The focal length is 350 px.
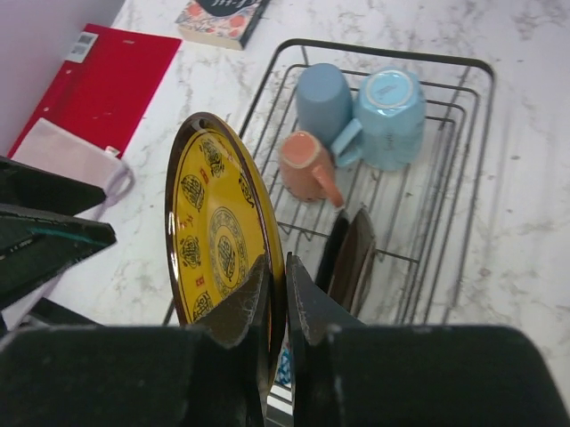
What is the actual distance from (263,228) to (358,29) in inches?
21.17

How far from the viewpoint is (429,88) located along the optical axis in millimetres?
490

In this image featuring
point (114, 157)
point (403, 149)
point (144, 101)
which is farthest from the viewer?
point (144, 101)

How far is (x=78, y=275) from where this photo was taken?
1.742ft

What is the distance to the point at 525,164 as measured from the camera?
428 millimetres

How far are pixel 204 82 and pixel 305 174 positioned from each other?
0.318 meters

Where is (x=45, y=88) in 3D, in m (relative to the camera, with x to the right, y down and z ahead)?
(-0.465, -0.247, 0.674)

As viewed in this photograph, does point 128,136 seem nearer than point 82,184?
No

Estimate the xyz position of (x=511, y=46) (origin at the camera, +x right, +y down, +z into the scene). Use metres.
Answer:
(0.319, -0.234, 0.481)

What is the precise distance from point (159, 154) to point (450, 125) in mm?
438

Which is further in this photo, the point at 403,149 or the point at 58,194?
the point at 403,149

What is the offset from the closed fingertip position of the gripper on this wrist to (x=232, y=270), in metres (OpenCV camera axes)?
(-0.025, 0.009, 0.035)

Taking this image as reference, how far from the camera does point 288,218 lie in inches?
18.86

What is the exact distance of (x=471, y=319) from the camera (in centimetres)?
38.9

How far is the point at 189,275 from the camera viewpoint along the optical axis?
233 millimetres

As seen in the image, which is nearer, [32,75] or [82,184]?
[82,184]

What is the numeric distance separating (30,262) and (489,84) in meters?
0.545

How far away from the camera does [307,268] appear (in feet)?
1.481

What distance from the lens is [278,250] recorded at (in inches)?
4.90

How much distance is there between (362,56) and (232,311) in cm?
53.7

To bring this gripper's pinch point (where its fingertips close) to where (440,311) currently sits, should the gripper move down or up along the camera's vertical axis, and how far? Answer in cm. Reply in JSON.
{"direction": "down", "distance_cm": 9.2}

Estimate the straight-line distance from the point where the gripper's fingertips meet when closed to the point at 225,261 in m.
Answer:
0.053

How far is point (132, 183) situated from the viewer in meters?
0.559

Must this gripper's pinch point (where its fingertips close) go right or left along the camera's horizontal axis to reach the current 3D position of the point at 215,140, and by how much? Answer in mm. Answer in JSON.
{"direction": "left", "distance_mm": 32}

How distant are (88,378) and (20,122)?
80.4cm

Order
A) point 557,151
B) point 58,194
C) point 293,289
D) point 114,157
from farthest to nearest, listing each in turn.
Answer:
point 114,157 > point 557,151 > point 58,194 > point 293,289

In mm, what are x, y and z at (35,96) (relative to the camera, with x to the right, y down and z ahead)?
(-476, -226, 660)
